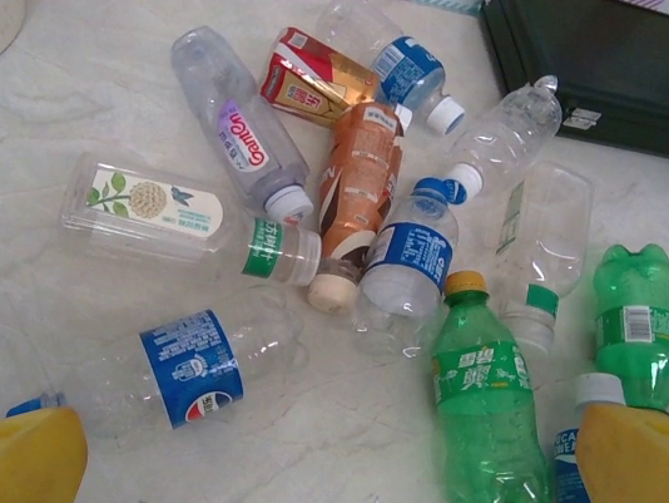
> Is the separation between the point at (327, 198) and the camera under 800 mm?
yes
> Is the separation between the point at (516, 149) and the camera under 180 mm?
no
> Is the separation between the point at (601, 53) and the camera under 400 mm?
no
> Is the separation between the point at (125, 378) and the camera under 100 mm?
no
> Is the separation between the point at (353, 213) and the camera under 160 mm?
no
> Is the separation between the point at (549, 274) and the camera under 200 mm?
no
